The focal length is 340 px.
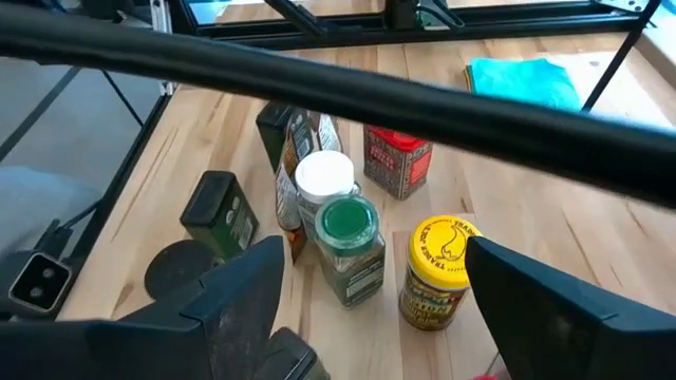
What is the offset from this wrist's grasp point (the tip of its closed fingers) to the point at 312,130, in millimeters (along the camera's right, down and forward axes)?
(-38, -71, 182)

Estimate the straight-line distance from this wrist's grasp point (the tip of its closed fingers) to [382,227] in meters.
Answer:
0.246

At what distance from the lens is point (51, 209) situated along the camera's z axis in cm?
35.9

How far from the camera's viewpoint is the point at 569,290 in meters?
0.068

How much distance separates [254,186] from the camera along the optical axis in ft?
1.312

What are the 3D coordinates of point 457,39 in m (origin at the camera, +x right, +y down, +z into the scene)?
(0.187, -0.250, 0.557)

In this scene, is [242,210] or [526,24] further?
[526,24]

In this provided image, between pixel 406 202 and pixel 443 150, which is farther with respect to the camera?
pixel 443 150

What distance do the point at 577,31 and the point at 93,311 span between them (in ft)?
2.460

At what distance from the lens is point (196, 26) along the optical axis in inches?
23.03

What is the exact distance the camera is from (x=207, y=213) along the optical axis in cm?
27.8

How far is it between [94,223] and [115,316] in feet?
0.413

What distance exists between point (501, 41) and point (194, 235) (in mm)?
538

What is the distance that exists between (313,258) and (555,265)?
0.228 meters

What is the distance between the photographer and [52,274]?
31.3 cm

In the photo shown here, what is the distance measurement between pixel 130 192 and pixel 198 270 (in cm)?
25.6

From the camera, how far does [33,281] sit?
297mm

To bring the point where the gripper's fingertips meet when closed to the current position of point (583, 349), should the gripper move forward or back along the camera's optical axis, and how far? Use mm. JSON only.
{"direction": "back", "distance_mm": 49}

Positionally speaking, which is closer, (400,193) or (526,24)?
(400,193)

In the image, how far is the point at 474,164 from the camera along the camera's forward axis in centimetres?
39.5

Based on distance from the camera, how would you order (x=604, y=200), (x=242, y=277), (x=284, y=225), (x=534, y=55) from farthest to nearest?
(x=534, y=55) → (x=604, y=200) → (x=284, y=225) → (x=242, y=277)

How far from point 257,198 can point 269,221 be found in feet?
0.118

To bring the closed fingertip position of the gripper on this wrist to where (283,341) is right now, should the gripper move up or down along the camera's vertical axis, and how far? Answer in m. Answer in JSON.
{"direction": "down", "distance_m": 0.075}

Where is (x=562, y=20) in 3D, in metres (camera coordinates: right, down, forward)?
(0.353, -0.277, 0.546)

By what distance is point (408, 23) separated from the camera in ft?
1.792

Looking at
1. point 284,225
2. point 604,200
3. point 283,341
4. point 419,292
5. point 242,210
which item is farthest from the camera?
point 604,200

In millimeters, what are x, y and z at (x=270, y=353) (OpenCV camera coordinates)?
(-45, 99, 209)
